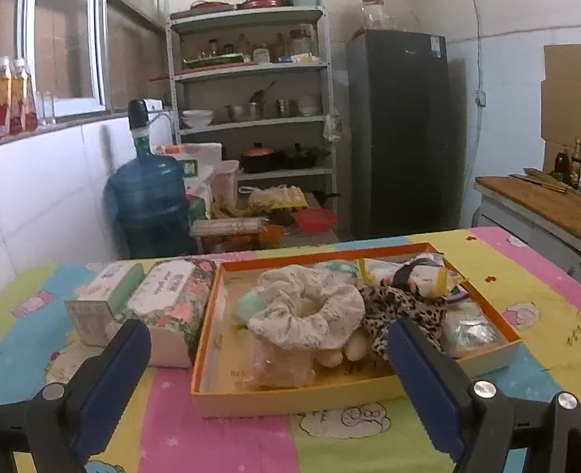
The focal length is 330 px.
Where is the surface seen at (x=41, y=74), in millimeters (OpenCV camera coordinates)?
(-757, -498, 699)

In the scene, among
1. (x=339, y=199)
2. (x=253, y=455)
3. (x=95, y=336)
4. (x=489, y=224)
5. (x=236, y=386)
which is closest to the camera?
(x=253, y=455)

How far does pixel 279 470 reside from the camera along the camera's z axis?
19.5cm

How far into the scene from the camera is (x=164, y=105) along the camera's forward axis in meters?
1.85

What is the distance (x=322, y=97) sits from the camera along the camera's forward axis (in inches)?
87.28

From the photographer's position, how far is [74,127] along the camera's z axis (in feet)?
2.51

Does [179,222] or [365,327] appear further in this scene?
[179,222]

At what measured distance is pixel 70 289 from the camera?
438mm

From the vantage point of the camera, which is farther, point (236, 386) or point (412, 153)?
point (412, 153)

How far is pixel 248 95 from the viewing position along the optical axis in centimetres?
215.4

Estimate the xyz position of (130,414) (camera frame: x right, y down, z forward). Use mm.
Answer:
(-141, 161, 238)

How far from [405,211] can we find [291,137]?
3.140 ft

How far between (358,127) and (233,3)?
127.4 centimetres

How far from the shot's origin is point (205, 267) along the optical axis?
385 mm

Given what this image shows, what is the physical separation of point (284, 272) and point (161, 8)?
2.40m

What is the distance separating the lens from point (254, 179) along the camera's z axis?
7.088 feet

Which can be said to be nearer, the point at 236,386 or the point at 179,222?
the point at 236,386

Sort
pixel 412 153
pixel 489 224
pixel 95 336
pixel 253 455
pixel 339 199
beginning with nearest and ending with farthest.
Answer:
1. pixel 253 455
2. pixel 95 336
3. pixel 489 224
4. pixel 412 153
5. pixel 339 199

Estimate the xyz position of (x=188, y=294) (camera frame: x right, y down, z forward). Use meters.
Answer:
(-0.105, 0.060, 0.325)

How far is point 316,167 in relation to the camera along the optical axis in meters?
2.14

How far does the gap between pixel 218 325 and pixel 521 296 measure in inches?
15.22

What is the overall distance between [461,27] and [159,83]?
2.08m

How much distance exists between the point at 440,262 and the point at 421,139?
1.76 metres
